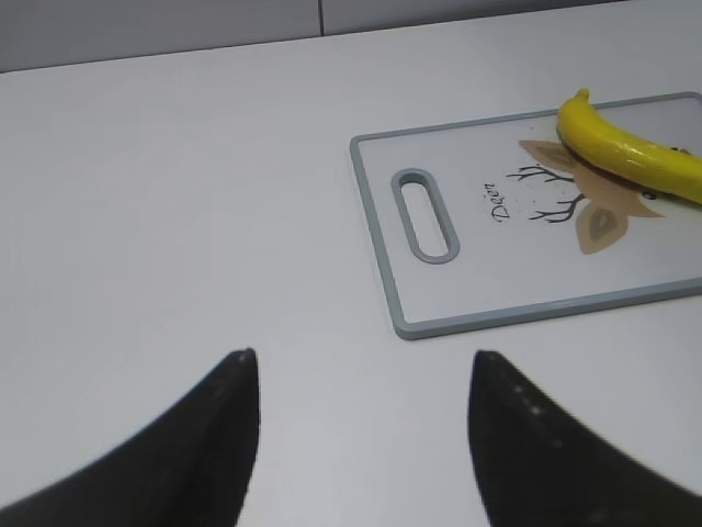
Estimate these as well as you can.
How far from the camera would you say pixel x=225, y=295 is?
15.8 inches
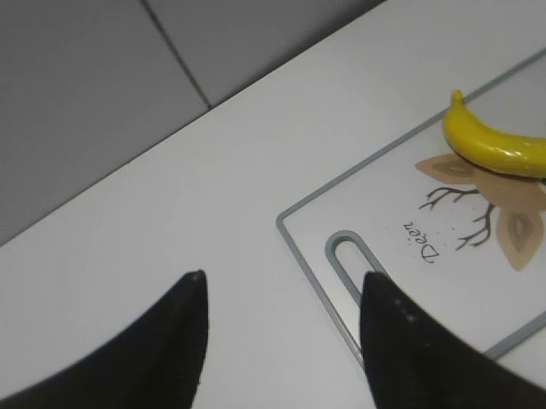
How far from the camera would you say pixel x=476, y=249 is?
15.0 inches
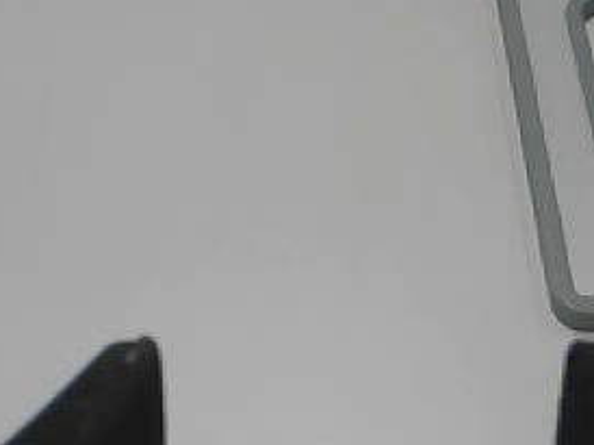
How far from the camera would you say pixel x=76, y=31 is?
18.9 inches
